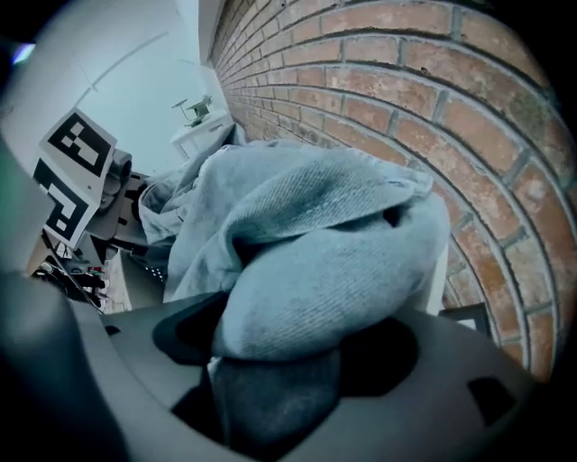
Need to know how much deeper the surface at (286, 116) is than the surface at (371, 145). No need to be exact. About 220 mm.
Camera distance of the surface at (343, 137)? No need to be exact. About 268 mm.
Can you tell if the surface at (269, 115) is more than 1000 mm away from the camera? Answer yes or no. No.
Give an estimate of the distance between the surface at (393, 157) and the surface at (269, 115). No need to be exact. About 630 mm.
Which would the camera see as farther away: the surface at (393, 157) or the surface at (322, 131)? The surface at (322, 131).
